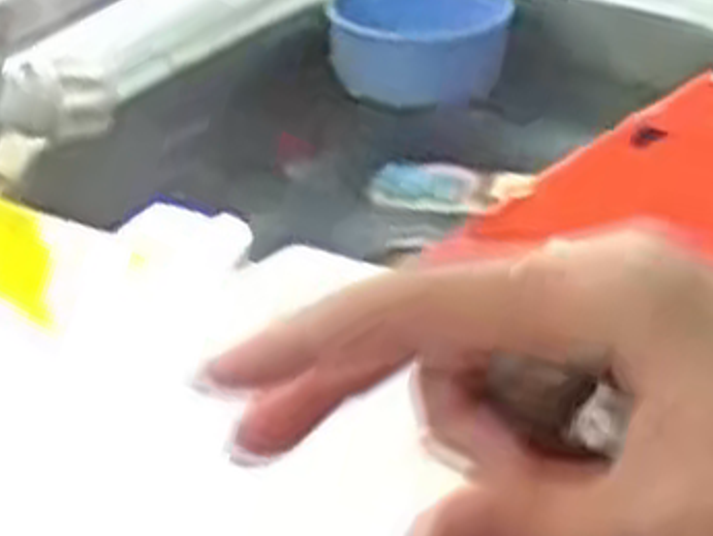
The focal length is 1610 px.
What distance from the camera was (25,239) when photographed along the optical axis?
0.714m

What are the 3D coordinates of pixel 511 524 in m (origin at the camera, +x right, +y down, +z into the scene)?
(0.028, 0.047, 0.294)

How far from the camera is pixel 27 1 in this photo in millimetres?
945

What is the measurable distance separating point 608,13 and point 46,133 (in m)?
0.414

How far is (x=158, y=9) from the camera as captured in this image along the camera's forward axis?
1176 millimetres

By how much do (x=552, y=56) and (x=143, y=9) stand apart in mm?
327

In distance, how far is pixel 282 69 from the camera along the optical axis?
38.85 inches

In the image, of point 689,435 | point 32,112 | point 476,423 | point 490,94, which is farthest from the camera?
point 490,94

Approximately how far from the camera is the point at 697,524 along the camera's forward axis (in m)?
0.298

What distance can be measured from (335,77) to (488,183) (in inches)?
6.93

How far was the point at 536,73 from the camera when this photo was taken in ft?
3.333

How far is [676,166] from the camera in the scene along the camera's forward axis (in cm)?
76.0

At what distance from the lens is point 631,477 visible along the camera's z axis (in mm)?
291

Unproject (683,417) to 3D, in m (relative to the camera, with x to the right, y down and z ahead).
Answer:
(0.059, 0.027, 0.290)

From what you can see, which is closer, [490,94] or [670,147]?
[670,147]

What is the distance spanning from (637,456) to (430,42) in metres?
0.707

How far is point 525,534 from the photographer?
296 millimetres

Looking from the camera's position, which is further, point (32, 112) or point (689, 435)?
point (32, 112)

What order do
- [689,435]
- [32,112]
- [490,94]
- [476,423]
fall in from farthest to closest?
[490,94] > [32,112] > [476,423] > [689,435]

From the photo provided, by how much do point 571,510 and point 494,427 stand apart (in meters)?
0.056

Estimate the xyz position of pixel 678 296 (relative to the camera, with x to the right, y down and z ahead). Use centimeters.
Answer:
(6.2, 0.6, 31.0)

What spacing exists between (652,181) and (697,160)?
2.4cm
